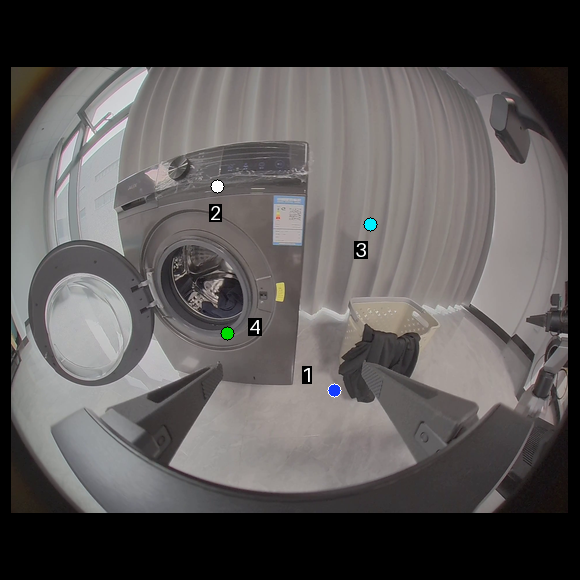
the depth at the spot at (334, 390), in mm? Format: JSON {"answer_mm": 583}
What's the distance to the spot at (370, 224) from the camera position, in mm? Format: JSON {"answer_mm": 845}
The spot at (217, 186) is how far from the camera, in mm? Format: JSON {"answer_mm": 270}
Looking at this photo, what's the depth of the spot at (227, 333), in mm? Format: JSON {"answer_mm": 463}
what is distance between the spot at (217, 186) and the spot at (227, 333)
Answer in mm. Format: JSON {"answer_mm": 418}
